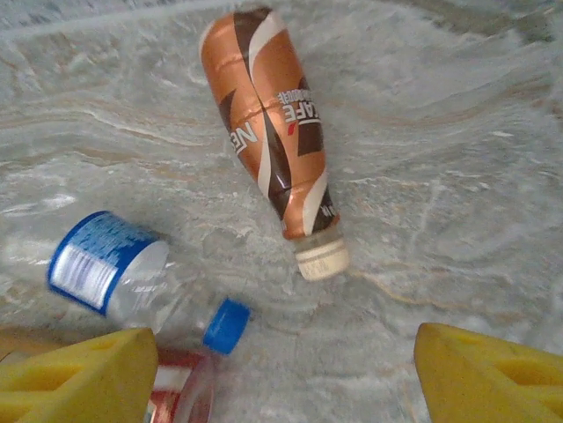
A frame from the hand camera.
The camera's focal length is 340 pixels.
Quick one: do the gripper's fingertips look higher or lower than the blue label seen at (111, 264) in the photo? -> The gripper's fingertips are lower in the photo.
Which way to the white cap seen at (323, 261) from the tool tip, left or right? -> Pretty sure it's right.
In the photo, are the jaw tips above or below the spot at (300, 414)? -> The jaw tips appear above the spot at (300, 414) in the photo.
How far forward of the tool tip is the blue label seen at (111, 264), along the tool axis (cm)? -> Around 8.9 cm to go.
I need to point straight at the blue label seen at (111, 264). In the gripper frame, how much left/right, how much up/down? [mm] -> The sideways and vertical offset from the gripper's axis to the blue label seen at (111, 264) is 95 mm to the left and 35 mm down.
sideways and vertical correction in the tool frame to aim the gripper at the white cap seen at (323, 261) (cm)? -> In the tool frame, pointing the fingers straight at the white cap seen at (323, 261) calls for a shift of 2.3 cm to the right and 3.9 cm down.
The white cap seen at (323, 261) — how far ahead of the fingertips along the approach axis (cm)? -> Something like 9.9 cm.
